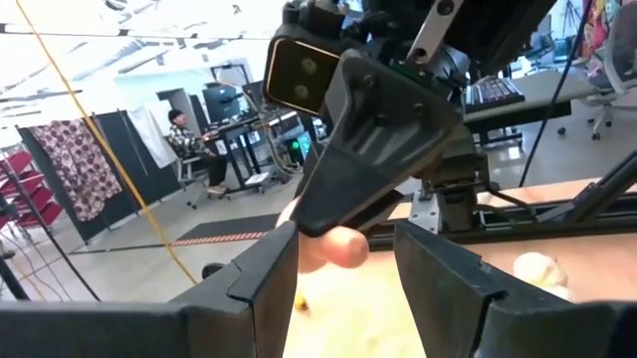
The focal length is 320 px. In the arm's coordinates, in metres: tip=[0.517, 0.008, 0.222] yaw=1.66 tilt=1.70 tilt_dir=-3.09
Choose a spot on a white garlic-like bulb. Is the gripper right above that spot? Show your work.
White garlic-like bulb: at (538, 269)
Where the gripper would land: (352, 243)
Gap right in the image ~ 0.170 m
Gap up in the image ~ 0.201 m, after correcting for the viewing angle (in raw pixels, the point is below the landing spot)
Image right, in the arm's axes = (cos(yaw), sin(yaw)) = (cos(1.66), sin(1.66)) = (-0.089, 0.996)
Image up, in the arm's axes = (-sin(yaw), cos(yaw)) = (-0.996, -0.089)
Move = gap right * image right + gap up * image up = 0.170 * (-0.089, 0.996) + 0.201 * (-0.996, -0.089) = (-0.215, 0.151) m
Target = tip + move = (0.517, 0.008) + (-0.215, 0.151) = (0.302, 0.159) m
Length of the move = sqrt((-0.215)**2 + 0.151**2) = 0.263 m
Lined up (within 0.02 m)? 0.263 >= 0.02, so no
